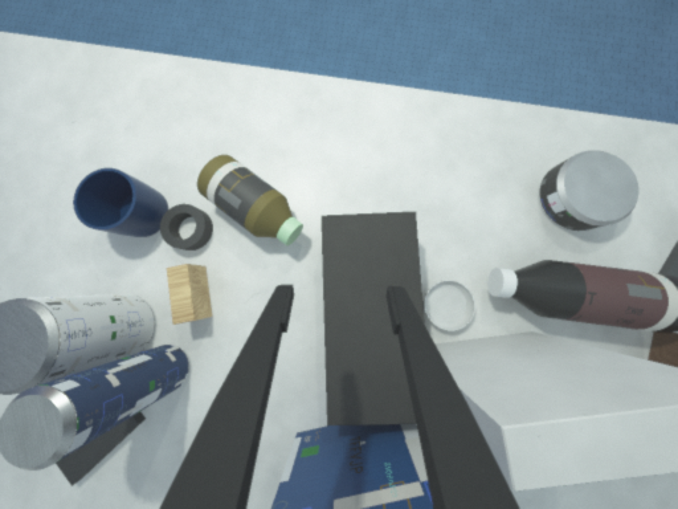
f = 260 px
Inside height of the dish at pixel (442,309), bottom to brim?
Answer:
1 centimetre
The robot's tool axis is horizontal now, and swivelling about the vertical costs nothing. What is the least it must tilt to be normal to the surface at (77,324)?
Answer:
0°
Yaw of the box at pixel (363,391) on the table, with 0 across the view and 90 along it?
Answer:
88°
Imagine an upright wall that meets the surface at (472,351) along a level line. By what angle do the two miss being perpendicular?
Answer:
90°
